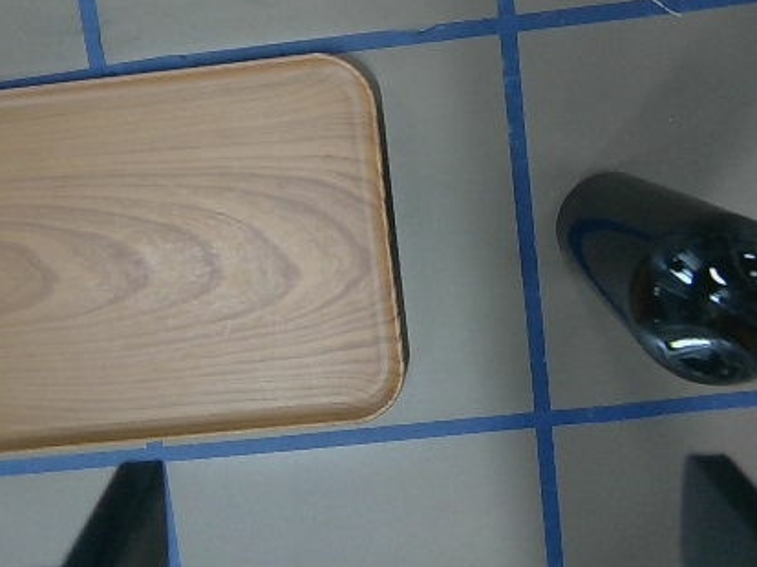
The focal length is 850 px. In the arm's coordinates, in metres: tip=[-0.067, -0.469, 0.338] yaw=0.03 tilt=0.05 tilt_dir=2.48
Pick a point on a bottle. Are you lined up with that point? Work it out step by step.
Bottle: at (688, 282)
Spot straight below the gripper: (400, 222)
Error right in the picture ≈ 0.111 m
Error up in the picture ≈ -0.001 m
Picture right, in the arm's axes = (cos(yaw), sin(yaw)) = (cos(0.03), sin(0.03)) = (1.000, 0.030)
Picture up, in the arm's axes = (-sin(yaw), cos(yaw)) = (-0.030, 1.000)
Move = error right · picture right + error up · picture up = 0.111 · (1.000, 0.030) + (-0.001) · (-0.030, 1.000) = (0.111, 0.002) m
Goal = tip + move = (-0.067, -0.469) + (0.111, 0.002) = (0.044, -0.467) m
Length of the move = √(0.111² + 0.002²) = 0.111 m
Lined up (within 0.02 m)? 0.111 ≥ 0.02, so no
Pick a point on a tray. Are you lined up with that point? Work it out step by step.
Tray: at (138, 255)
Spot straight below the gripper: (400, 222)
Error right in the picture ≈ -0.161 m
Error up in the picture ≈ -0.016 m
Picture right, in the arm's axes = (cos(yaw), sin(yaw)) = (cos(0.03), sin(0.03)) = (1.000, 0.030)
Picture up, in the arm's axes = (-sin(yaw), cos(yaw)) = (-0.030, 1.000)
Move = error right · picture right + error up · picture up = -0.161 · (1.000, 0.030) + (-0.016) · (-0.030, 1.000) = (-0.161, -0.021) m
Goal = tip + move = (-0.067, -0.469) + (-0.161, -0.021) = (-0.228, -0.490) m
Length of the move = √((-0.161)² + (-0.021)²) = 0.162 m
Lined up (within 0.02 m)? 0.162 ≥ 0.02, so no
